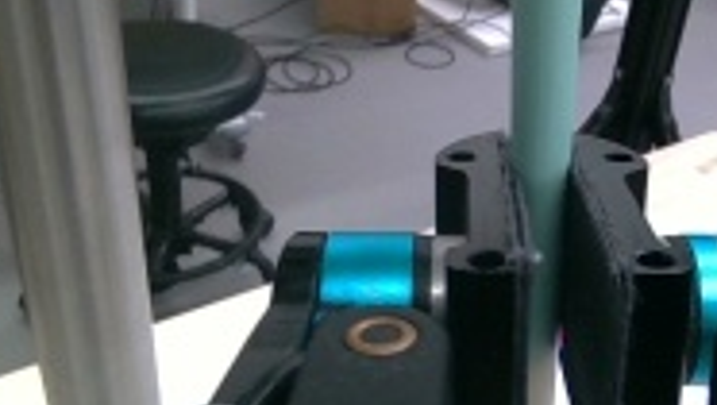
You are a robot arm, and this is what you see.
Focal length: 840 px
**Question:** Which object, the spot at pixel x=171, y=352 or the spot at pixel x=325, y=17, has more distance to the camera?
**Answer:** The spot at pixel x=325, y=17

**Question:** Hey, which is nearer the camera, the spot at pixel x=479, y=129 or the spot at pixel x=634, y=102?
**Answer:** The spot at pixel x=634, y=102

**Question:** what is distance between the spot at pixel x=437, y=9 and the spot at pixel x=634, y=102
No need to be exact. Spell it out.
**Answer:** One hundred twenty-six centimetres

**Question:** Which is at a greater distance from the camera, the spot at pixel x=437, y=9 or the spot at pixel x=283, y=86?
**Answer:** The spot at pixel x=437, y=9

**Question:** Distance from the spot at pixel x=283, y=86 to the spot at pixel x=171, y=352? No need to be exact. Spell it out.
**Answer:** One hundred seventy-three centimetres

